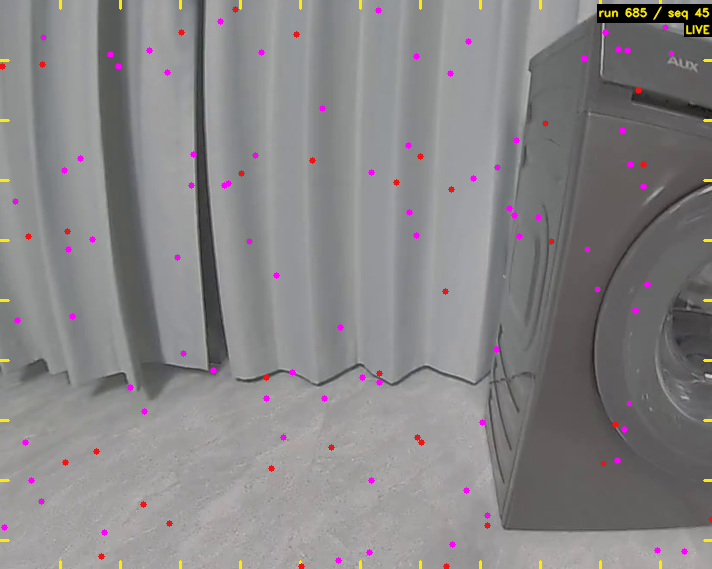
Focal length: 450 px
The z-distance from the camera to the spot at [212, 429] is 41.3 in.
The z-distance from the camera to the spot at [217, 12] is 36.4 in.
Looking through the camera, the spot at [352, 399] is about 45.7 in away.
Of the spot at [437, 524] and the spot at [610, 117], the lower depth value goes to the spot at [610, 117].
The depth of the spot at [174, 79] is 38.7 in.
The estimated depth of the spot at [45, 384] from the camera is 49.4 in.
